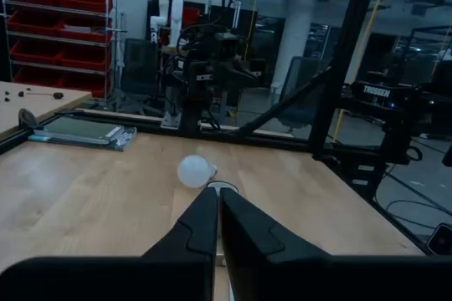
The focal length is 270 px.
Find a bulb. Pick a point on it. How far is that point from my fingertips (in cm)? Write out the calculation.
Where the fingertips would meet: at (217, 200), depth ≈ 11.0 cm
Bulb: at (197, 170), depth ≈ 46.0 cm
Forward = object depth - fingertip depth = 46.0 - 11.0 = 35.0 cm
Right of the fingertips ≈ -0.3 cm
Down from the fingertips ≈ 1.1 cm
Total distance = sqrt(forward^2 + right^2 + down^2) = sqrt(35.0^2 + (-0.3)^2 + 1.1^2) = 35.0 cm
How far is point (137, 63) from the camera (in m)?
3.580
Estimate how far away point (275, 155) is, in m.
0.695
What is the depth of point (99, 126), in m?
0.690
